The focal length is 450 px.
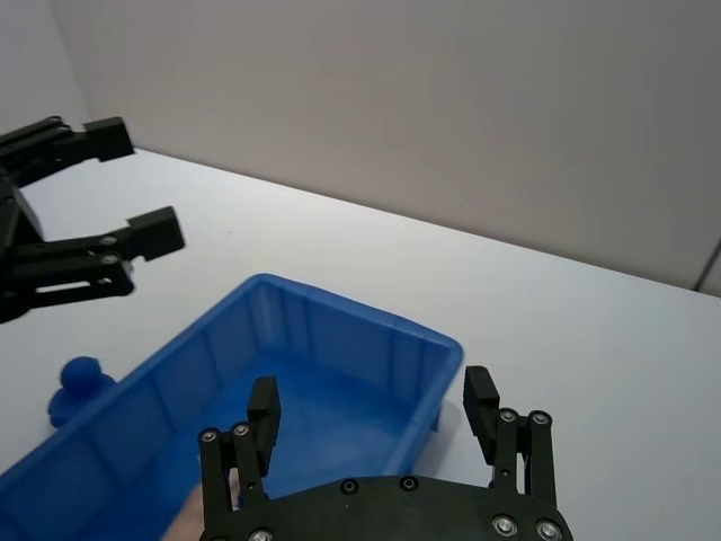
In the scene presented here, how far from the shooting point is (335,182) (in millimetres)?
608

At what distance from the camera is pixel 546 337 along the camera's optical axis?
0.40m

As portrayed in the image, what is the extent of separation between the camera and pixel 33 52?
2.119ft

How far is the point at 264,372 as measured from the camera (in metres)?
0.36

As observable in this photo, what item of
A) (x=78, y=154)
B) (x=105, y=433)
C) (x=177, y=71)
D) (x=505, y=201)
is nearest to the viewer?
(x=78, y=154)

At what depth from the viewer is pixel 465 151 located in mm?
498

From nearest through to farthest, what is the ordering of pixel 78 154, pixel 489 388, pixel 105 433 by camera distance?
1. pixel 489 388
2. pixel 78 154
3. pixel 105 433

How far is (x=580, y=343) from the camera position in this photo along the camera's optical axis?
0.40 m

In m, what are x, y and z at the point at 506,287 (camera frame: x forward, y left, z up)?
(0.457, -0.153, -0.017)

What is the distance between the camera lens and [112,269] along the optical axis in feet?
0.54

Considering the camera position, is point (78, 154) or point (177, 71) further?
point (177, 71)

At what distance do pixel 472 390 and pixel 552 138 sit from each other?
1.202ft

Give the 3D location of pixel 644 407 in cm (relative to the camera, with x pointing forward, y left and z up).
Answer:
(34.0, -22.2, -10.6)

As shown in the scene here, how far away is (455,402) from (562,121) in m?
0.29

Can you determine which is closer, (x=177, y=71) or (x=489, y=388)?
(x=489, y=388)

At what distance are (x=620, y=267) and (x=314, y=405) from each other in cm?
36.6

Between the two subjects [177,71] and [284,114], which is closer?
[284,114]

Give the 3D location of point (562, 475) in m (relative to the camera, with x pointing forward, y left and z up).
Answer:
(0.298, -0.138, -0.138)

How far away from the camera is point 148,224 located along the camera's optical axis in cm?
17.5

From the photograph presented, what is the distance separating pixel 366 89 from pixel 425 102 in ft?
0.24

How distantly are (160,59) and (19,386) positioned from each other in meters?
0.48

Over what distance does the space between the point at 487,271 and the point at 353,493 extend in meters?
0.40

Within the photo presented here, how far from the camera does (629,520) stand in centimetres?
27.4
